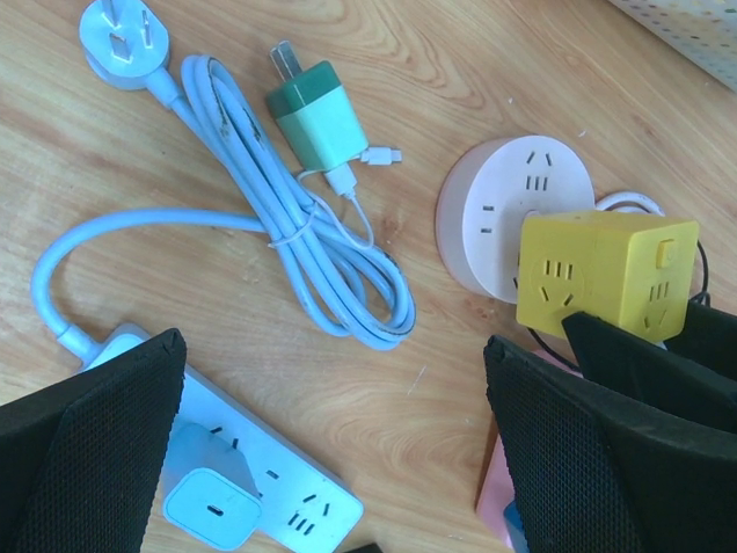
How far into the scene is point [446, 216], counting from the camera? ~295 mm
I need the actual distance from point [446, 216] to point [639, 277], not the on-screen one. ~106 mm
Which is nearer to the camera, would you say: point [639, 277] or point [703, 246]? Point [639, 277]
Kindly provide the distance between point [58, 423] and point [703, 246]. ~471 mm
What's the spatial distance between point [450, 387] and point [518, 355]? ~214 mm
